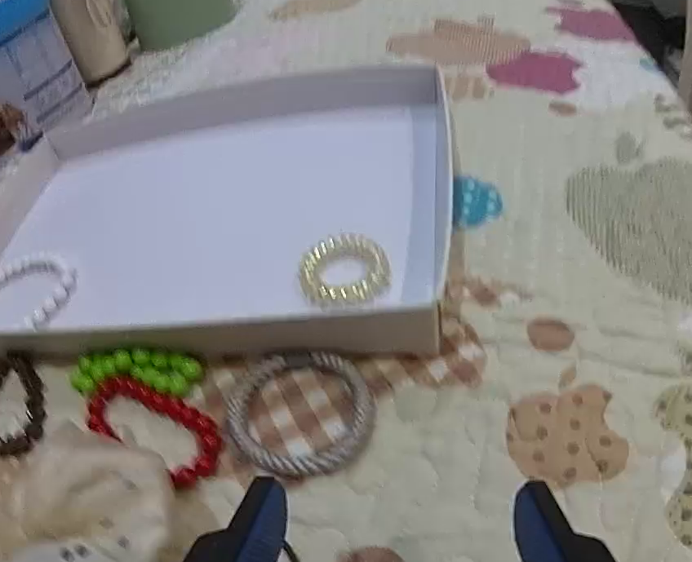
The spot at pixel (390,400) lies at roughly 7.7 in from the camera.
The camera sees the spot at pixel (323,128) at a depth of 13.1 in.
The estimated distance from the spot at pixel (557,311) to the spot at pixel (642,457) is 3.0 in.
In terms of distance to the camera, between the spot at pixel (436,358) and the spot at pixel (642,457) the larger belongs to the spot at pixel (436,358).
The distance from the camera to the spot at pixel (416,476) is 6.8 in.
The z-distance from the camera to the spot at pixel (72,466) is 6.3 in.
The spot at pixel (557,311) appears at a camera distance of 8.3 in.
